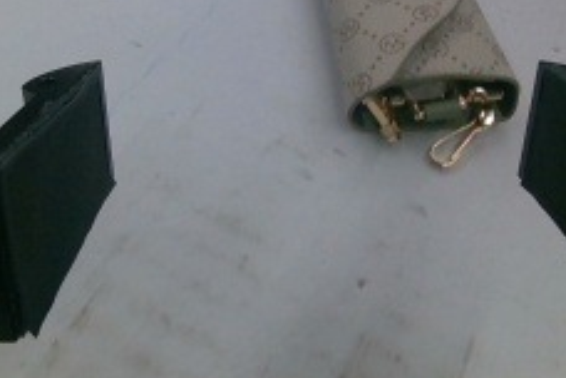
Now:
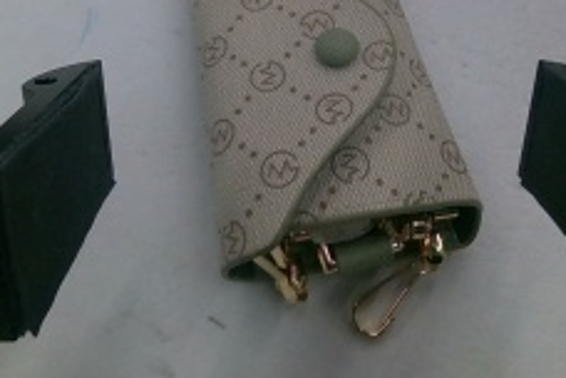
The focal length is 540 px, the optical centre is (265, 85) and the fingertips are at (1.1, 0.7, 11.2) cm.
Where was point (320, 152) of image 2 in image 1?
[418, 34]
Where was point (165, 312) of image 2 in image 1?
[304, 142]
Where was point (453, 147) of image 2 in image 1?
[499, 50]
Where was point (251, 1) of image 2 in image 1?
out of view
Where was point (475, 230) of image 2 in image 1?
[514, 107]
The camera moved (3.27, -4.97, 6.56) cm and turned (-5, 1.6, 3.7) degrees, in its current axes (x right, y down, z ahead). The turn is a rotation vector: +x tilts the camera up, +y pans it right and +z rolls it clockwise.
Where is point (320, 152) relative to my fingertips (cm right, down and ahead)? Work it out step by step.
In image 1: (418, 34)
Lens distortion: small
With the camera's turn undone = (418, 34) rotated by (5, -1.6, -3.7) degrees = (399, -23)
Shift in y = -23 - 152 = -175 px
Pixels from centre = -23 - 85 = -108 px
Depth = (focal length * move down - pixels from centre * move ahead) / shift = (540 * (-4.97) - (-108) * 6.56) / (-175) = (-2683.8 - (-708.48)) / (-175) = -1975.32 / (-175) = 11.3 cm
Right of the camera = (x - centre x) * depth / focal length = (320 - 265) * 11.3 / 540 = 1.2 cm
Down from the camera = (y - centre y) * depth / focal length = (152 - 85) * 11.3 / 540 = 1.4 cm
Offset = (right, down, depth) - fingertips = (1.2, 1.4, 11.3) - (1.1, 0.7, 11.2) = (0.1, 0.7, 0.1) cm
Between the fingers? yes
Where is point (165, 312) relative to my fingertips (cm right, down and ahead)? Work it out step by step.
In image 1: (304, 142)
Lens distortion: small
With the camera's turn undone = (304, 142) rotated by (5, -1.6, -3.7) degrees = (291, 93)
Shift in y = 93 - 312 = -219 px
Pixels from centre = 93 - 85 = 8 px
Depth = (focal length * move down - pixels from centre * move ahead) / shift = (540 * (-4.97) - 8 * 6.56) / (-219) = (-2683.8 - 52.48) / (-219) = -2736.28 / (-219) = 12.5 cm
Right of the camera = (x - centre x) * depth / focal length = (165 - 265) * 12.5 / 540 = -2.3 cm
Down from the camera = (y - centre y) * depth / focal length = (312 - 85) * 12.5 / 540 = 5.3 cm
Offset = (right, down, depth) - fingertips = (-2.3, 5.3, 12.5) - (1.1, 0.7, 11.2) = (-3.4, 4.6, 1.3) cm
Between the fingers? no
